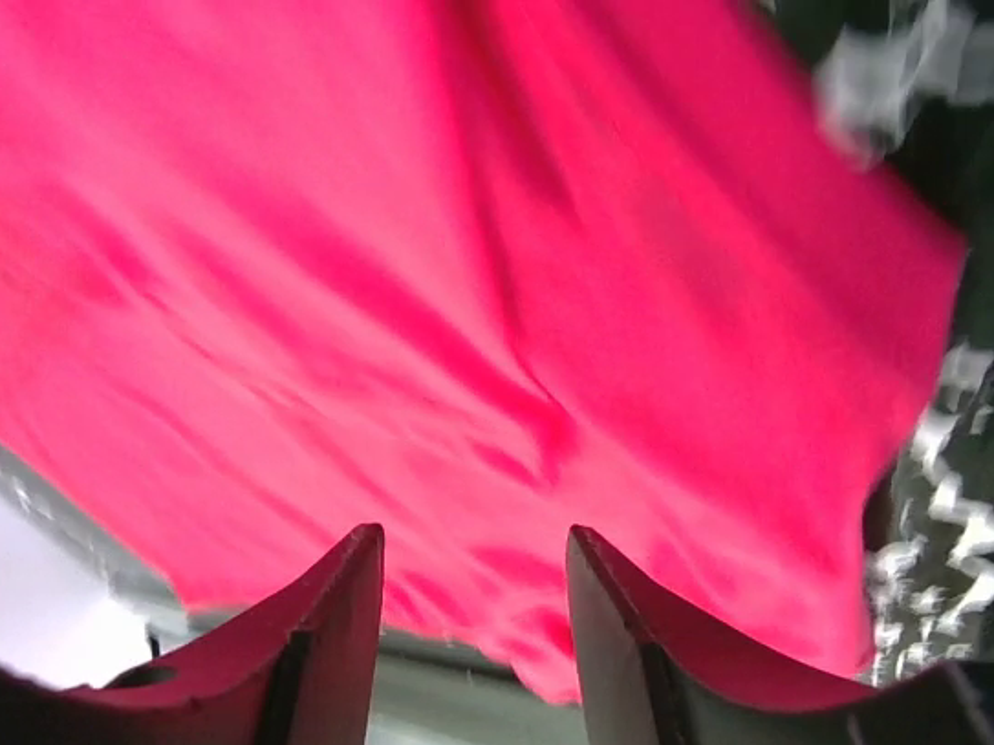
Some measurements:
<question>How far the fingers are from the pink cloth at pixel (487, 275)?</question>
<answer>6.7 cm.</answer>
